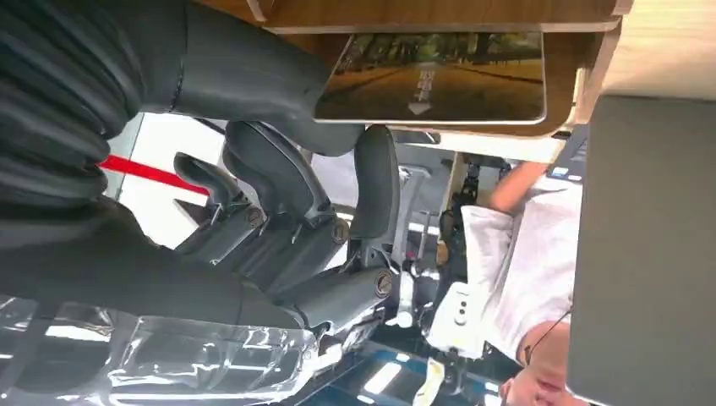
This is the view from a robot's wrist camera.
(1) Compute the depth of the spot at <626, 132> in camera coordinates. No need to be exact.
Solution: ~29 cm
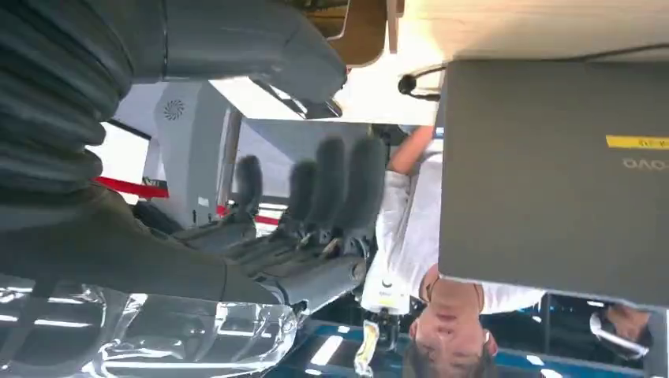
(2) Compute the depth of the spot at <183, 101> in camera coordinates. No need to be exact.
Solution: ~134 cm
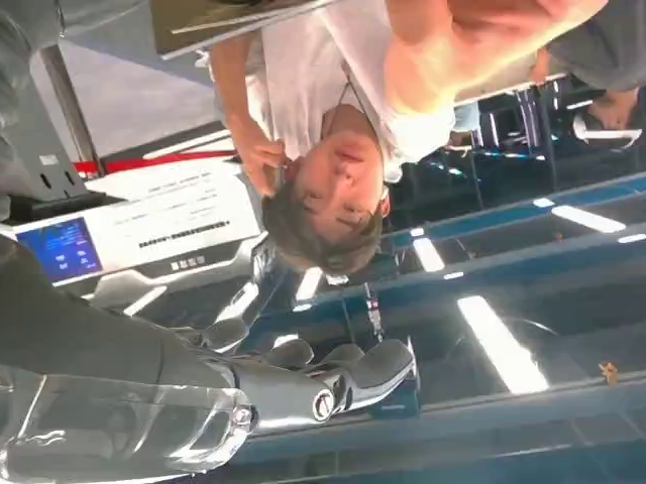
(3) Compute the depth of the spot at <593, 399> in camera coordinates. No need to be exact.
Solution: ~250 cm
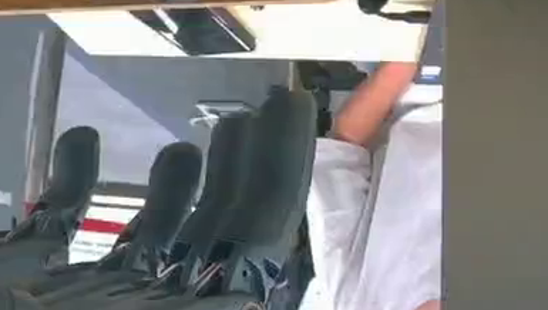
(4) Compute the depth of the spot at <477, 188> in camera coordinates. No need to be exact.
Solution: ~33 cm
